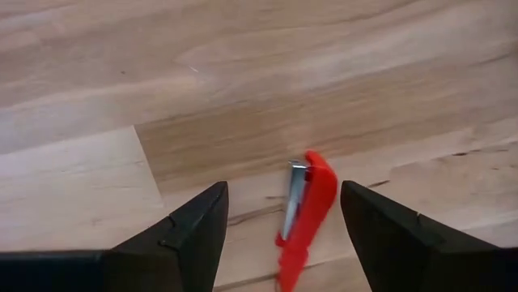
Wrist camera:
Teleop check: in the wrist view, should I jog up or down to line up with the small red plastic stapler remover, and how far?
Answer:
Up: 1 millimeter.
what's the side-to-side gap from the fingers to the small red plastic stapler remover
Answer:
Right: 10 millimeters.
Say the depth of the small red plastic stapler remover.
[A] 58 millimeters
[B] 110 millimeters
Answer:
B
